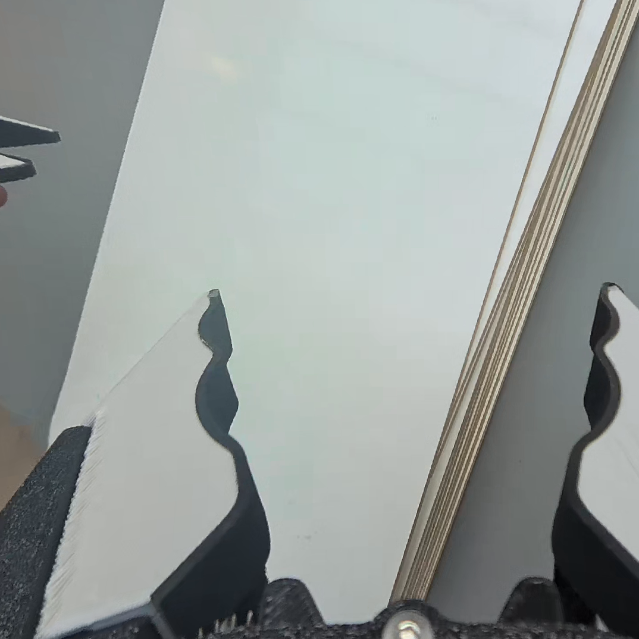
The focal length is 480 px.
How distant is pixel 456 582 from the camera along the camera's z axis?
0.680 ft

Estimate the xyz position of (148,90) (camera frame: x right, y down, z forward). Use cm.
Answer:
(-9.1, -13.1, 30.4)

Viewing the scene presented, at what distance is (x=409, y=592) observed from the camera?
193 mm

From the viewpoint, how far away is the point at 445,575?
210 millimetres

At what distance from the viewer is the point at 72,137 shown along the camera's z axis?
0.443m

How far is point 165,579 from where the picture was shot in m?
0.065

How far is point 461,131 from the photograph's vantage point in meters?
0.179

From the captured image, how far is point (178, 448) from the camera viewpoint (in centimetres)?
8.5

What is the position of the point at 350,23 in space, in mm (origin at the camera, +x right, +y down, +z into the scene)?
(17, -132, 219)

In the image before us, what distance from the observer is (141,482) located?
80 millimetres

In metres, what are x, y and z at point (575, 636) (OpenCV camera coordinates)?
(0.028, 0.034, 0.046)

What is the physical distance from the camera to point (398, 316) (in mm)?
188
